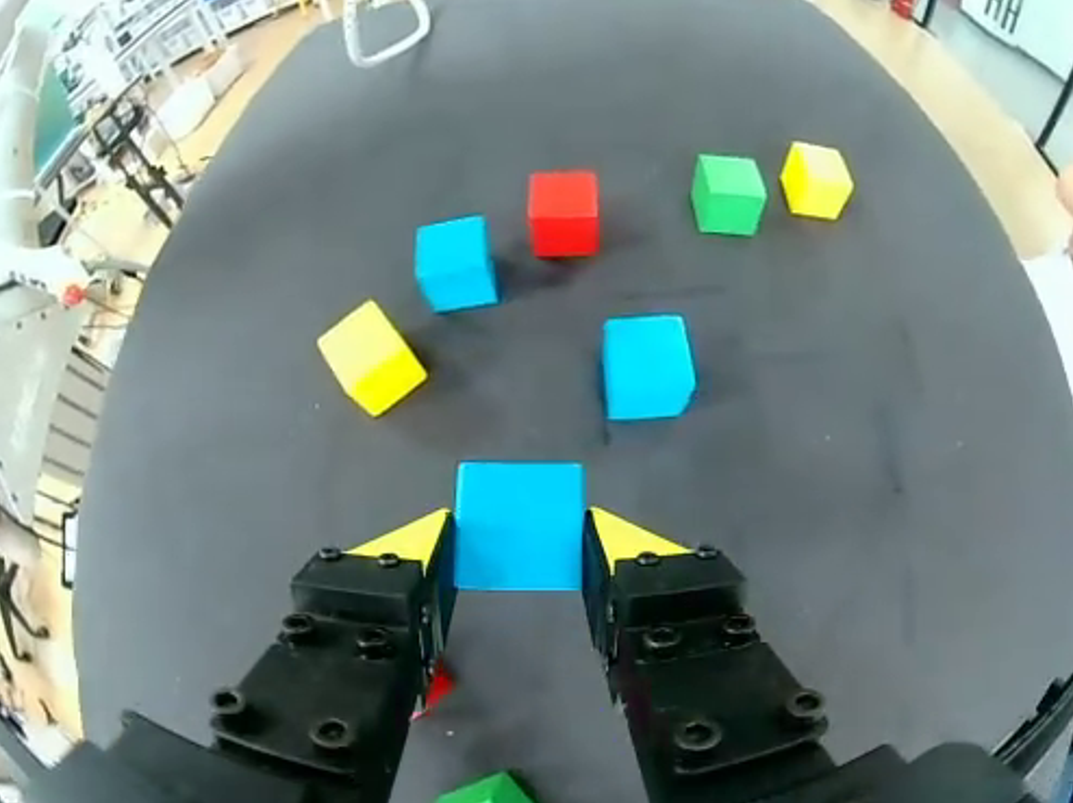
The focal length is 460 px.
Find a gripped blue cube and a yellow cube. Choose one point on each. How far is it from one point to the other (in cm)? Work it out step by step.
Gripped blue cube: pixel (518, 511), depth ~ 9.6 cm
Yellow cube: pixel (374, 363), depth ~ 17.0 cm
Offset in the image plane ~ 6.5 cm
Depth offset = 17.0 - 9.6 = 7.4 cm
Total distance = sqrt(offset in the image plane**2 + depth offset**2) = sqrt(6.5**2 + 7.4**2) = 9.8 cm
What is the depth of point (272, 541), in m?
0.168
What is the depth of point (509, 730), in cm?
12.6
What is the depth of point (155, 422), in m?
0.203
